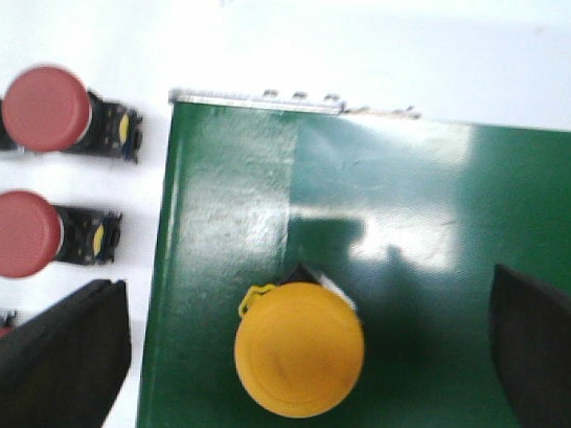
(1) In a y-up frame laid over the photo, is the y component of the offset vector from the red button at (46, 103) toward the yellow button at (299, 340) negative or positive?
Solution: negative
(2) Which piece, right or left, would the red button at (46, 103) land in if the picture were sliced top to bottom at a point between the yellow button at (299, 340) and the red button at (46, 103)?
Solution: left
(3) If the yellow button at (299, 340) gets picked up only if it is not closer to the camera than the red button at (46, 103), does the yellow button at (299, 340) get picked up?
Solution: no
(4) A speaker who always confuses left and right asks for 'the right one' of the yellow button at (299, 340) and the red button at (46, 103) in this picture. Which do they actually want, the red button at (46, 103) or the yellow button at (299, 340)?
Solution: the red button
(5) In a depth map where nearer surfaces are rendered brighter, which of the red button at (46, 103) or the yellow button at (299, 340) would appear brighter?
Solution: the yellow button
